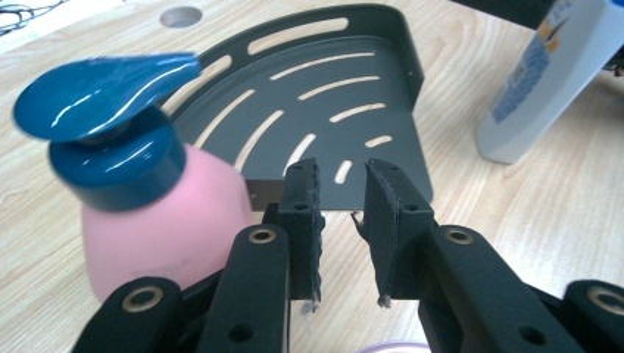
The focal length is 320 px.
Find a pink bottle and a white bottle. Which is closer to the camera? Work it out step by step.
Pink bottle: at (158, 214), depth ≈ 11.4 cm
White bottle: at (549, 81), depth ≈ 19.7 cm
Compare the depths: 11.4 < 19.7
Answer: pink bottle
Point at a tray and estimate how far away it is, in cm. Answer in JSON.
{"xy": [383, 44], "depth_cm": 35.1}
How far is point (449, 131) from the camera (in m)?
0.282
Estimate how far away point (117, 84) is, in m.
0.091
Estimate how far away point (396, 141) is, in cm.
27.2
